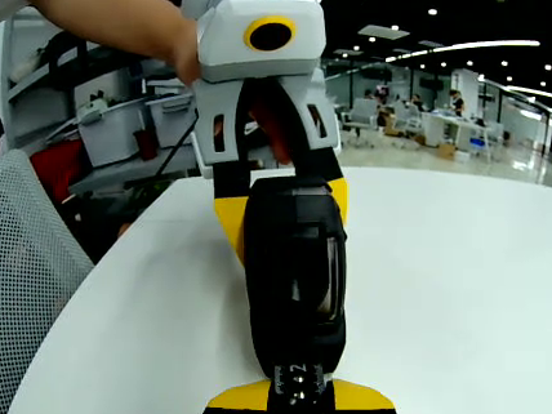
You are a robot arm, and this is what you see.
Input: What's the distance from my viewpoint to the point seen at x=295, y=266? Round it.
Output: 11 cm.
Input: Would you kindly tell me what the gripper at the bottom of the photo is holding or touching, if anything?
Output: A black object
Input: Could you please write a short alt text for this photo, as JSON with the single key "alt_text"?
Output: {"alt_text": "A dark object with yellow-tipped grippers above a white surface, with a bright office in the background"}
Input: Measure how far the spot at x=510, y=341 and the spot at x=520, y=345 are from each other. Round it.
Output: 1 cm.
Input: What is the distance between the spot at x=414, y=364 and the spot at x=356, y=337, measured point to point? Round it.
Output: 4 cm.
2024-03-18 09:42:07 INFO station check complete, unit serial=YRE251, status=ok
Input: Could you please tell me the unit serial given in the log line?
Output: YRE251
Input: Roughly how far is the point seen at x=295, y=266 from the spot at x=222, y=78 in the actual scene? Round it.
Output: 12 cm.
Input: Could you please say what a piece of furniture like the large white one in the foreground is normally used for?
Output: Working at or placing things on
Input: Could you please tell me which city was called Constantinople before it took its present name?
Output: The city once called Constantinople is now Istanbul.
